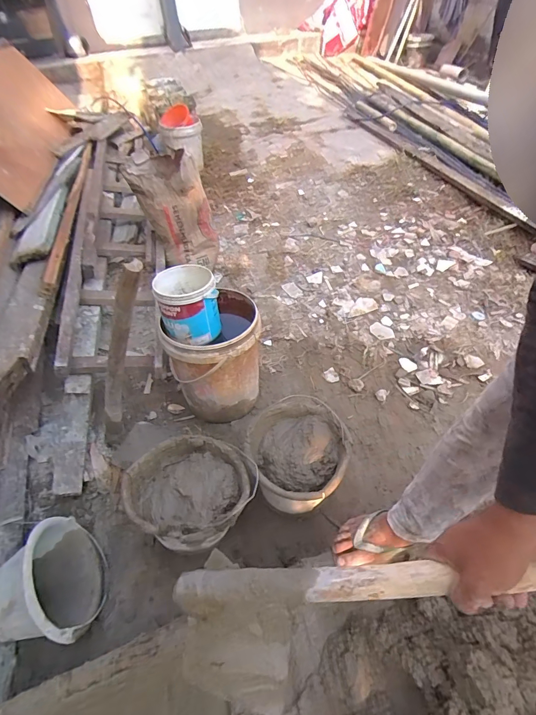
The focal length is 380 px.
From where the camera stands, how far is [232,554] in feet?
3.235

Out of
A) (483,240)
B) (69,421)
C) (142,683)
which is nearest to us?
(142,683)

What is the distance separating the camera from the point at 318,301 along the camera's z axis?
5.759 feet

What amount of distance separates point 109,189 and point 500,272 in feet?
7.329

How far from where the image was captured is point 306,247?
2.052 m

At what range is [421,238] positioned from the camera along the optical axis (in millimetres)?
2058

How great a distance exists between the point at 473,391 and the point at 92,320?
4.803ft

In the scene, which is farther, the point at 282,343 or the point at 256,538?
the point at 282,343

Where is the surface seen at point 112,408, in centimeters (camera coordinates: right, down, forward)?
(-46.1, 15.2, 111.7)

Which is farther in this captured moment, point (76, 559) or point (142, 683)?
point (76, 559)

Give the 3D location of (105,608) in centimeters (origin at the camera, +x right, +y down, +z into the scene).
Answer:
(-40.3, 62.1, 93.4)

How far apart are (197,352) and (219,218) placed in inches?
58.92

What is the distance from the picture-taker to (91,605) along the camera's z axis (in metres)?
0.925

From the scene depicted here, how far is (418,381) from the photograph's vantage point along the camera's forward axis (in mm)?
1394

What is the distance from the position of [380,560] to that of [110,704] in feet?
2.102

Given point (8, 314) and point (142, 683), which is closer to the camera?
point (142, 683)

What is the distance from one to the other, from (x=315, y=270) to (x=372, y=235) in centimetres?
44.6

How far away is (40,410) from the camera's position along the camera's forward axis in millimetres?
1355

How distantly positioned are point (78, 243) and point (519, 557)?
1.850 meters

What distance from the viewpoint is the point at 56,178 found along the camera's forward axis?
6.571 feet

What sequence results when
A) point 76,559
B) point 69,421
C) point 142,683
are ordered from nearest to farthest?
point 142,683, point 76,559, point 69,421

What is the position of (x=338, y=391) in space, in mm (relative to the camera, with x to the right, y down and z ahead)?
(259, 122, 1378)

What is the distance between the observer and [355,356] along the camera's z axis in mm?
1504
